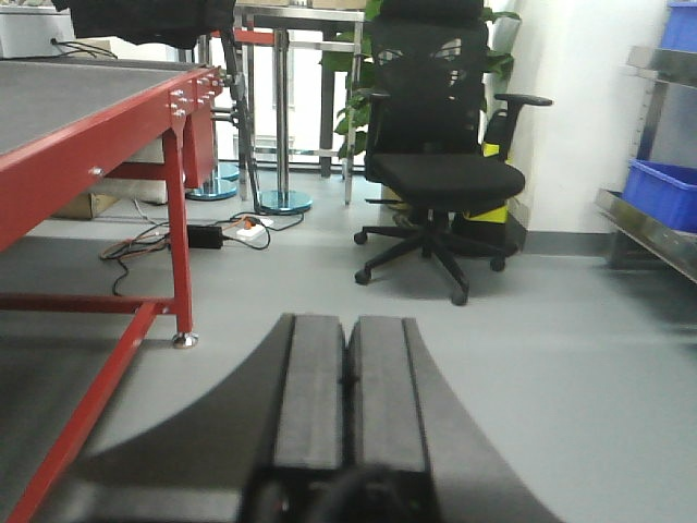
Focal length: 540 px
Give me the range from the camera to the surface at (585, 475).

Roughly 126 centimeters.

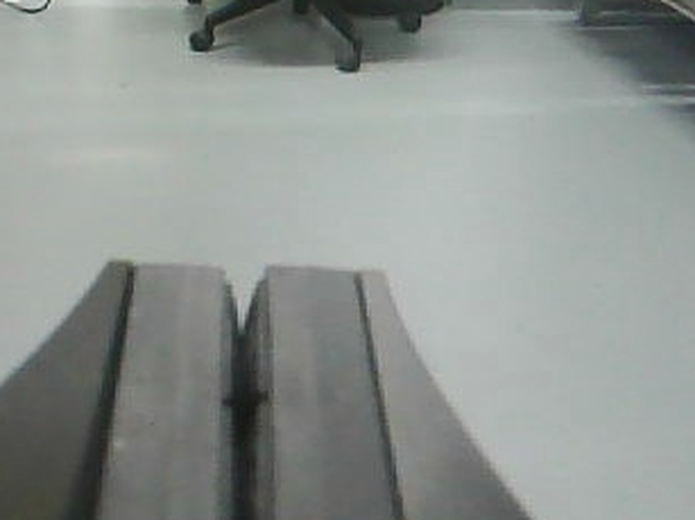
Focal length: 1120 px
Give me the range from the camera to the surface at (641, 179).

Roughly 225 centimeters.

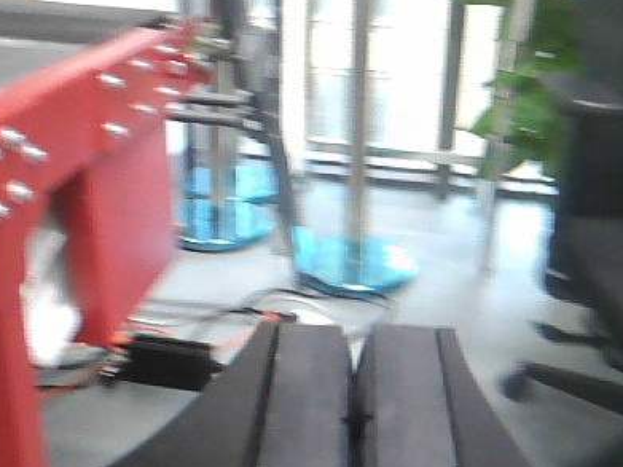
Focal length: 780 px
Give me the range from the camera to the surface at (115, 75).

Roughly 81 centimeters.

